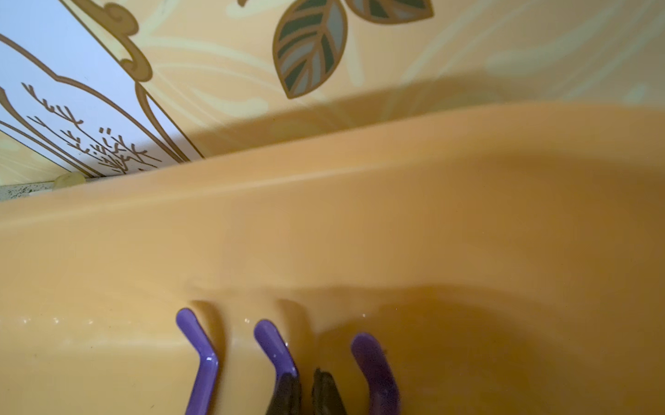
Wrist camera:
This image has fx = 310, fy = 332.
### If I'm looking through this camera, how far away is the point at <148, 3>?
4 in

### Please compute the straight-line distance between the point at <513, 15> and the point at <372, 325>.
4 in

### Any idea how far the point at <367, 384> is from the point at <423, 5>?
4 in

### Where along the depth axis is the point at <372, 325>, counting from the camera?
4 in

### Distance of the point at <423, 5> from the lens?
4 in

